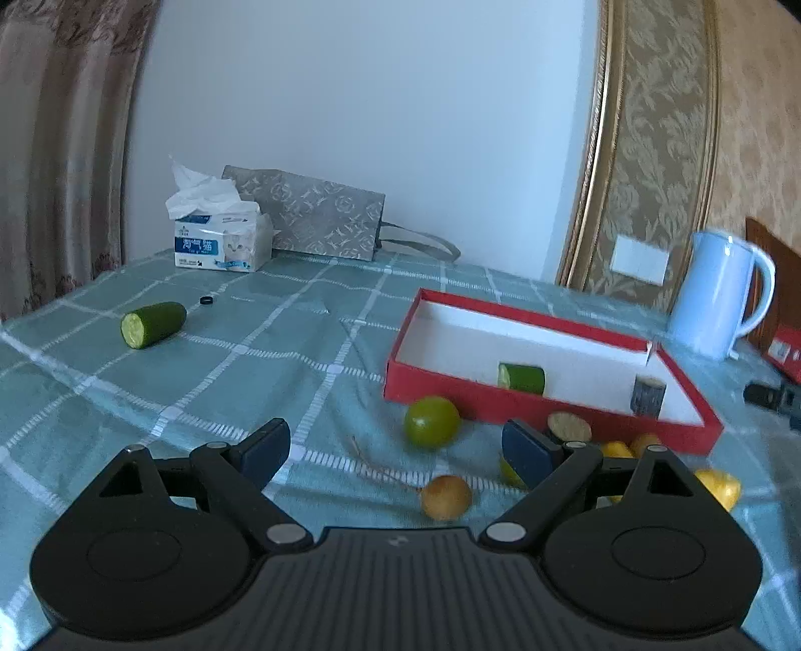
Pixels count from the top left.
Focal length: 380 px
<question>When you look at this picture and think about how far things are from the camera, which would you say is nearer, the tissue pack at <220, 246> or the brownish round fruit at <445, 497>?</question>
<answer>The brownish round fruit</answer>
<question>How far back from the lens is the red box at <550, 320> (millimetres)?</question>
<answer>425 millimetres</answer>
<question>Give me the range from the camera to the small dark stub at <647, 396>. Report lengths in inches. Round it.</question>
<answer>12 inches</answer>
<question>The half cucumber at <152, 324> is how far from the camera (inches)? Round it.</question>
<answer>11 inches</answer>
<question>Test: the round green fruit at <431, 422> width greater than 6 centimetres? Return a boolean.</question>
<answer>False</answer>
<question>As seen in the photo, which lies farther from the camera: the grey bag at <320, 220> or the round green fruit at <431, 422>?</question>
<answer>The grey bag</answer>
